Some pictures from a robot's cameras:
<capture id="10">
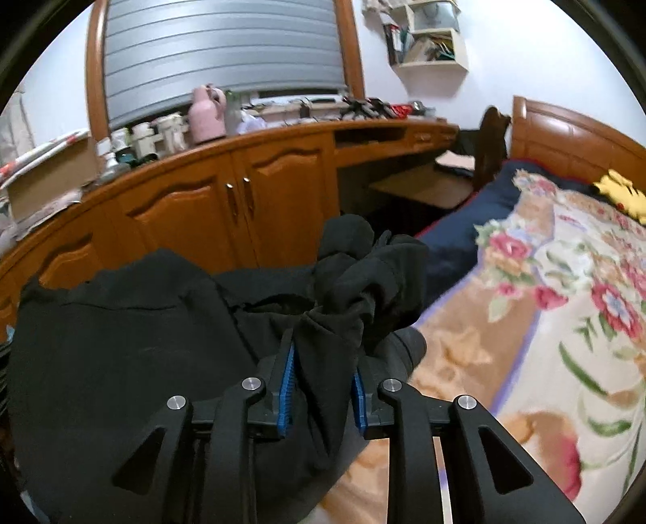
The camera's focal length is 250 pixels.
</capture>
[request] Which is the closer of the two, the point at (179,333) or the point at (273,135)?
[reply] The point at (179,333).
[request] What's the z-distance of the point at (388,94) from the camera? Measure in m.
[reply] 1.44 m.
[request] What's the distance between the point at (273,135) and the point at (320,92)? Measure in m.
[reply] 0.82 m.
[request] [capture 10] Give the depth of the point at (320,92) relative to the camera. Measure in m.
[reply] 1.24 m.
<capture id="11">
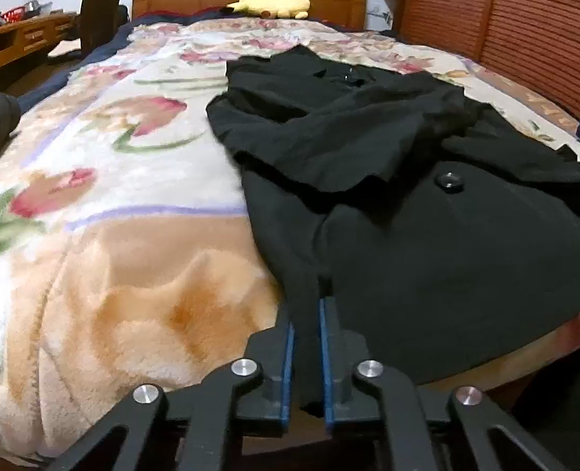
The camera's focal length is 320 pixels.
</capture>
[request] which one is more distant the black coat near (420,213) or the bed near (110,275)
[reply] The black coat.
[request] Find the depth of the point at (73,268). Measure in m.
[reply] 0.13 m.
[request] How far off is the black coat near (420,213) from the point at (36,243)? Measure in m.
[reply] 0.23 m.
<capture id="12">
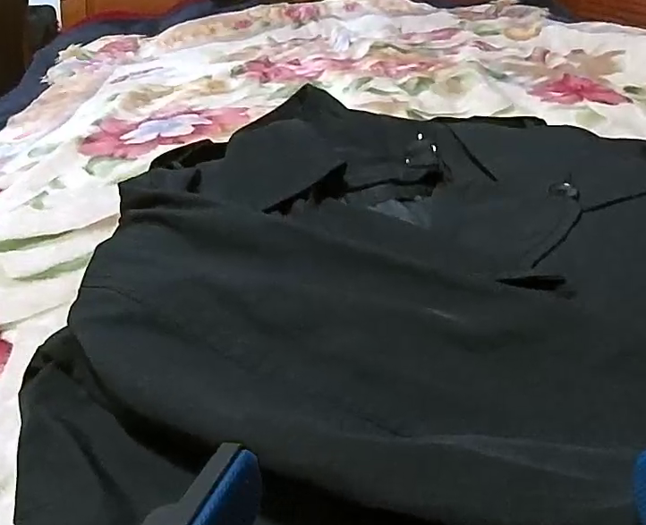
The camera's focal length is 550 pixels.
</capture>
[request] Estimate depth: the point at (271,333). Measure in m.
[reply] 0.23 m.
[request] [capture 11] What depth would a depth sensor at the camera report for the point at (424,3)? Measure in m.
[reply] 1.24 m.
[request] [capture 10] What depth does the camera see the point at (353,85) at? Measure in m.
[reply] 1.31 m.
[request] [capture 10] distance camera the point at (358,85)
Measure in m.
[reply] 1.32 m.
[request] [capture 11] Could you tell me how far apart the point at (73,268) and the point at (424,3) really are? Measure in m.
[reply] 1.83 m.
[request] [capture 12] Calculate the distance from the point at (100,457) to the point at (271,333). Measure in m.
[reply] 0.09 m.
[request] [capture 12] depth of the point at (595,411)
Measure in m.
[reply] 0.19 m.
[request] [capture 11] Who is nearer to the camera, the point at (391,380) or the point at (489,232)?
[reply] The point at (391,380).
